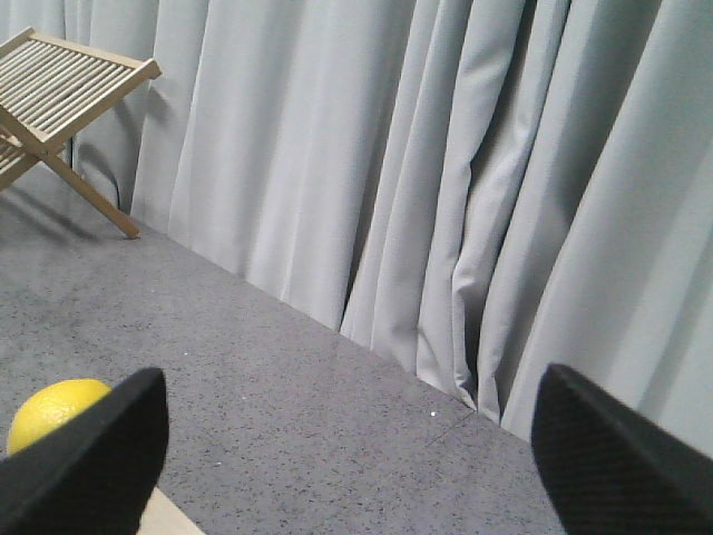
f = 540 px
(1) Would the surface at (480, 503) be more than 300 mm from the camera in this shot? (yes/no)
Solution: yes
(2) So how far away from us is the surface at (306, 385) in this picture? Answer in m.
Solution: Roughly 0.571 m.
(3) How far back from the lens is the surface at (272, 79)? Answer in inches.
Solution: It's about 29.7 in away.
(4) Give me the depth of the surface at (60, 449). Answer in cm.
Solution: Depth: 8.1 cm.
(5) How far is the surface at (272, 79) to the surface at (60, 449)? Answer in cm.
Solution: approx 73.1 cm
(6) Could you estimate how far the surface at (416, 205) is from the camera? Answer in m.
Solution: That's 0.604 m.
